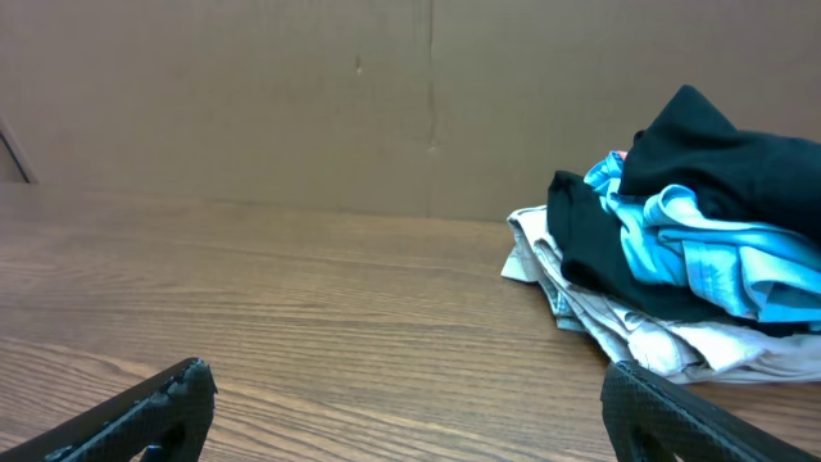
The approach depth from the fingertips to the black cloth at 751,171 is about 21.5 centimetres.
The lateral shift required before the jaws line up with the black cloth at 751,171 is 24.4 centimetres right.
